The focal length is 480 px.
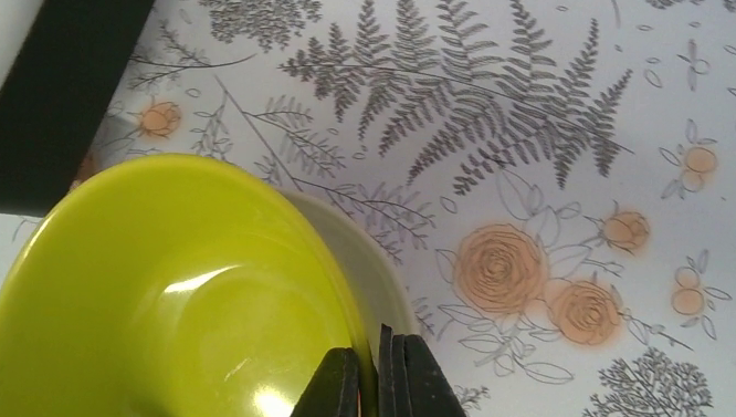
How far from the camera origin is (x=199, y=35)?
0.23 meters

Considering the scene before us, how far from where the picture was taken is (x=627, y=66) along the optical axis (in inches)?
8.43

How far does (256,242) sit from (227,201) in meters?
0.02

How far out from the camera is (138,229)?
137 millimetres

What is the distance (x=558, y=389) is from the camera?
0.21 metres

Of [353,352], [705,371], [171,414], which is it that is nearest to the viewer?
[353,352]

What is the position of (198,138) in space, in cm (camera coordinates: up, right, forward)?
(3.3, -8.1, 22.4)

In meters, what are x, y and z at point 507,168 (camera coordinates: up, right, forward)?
(0.018, 0.062, 0.214)

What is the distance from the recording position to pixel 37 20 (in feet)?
0.50

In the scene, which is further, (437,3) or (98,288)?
(437,3)

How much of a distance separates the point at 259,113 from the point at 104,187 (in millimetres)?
111

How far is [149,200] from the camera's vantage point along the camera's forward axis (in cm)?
13.0

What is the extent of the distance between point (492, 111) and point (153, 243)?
15.3 centimetres

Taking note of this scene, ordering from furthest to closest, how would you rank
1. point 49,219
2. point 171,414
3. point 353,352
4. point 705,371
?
point 705,371
point 171,414
point 49,219
point 353,352

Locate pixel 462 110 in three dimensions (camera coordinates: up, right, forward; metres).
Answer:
(0.045, 0.043, 0.217)

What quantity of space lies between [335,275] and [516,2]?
0.18 metres

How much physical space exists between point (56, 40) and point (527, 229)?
0.654ft

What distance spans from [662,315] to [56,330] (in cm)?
22.8

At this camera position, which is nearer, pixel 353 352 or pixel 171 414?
pixel 353 352

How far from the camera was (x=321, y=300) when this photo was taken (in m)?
0.14

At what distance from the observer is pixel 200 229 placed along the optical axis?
141mm

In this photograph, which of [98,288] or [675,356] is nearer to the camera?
[98,288]

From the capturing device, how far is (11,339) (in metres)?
0.12
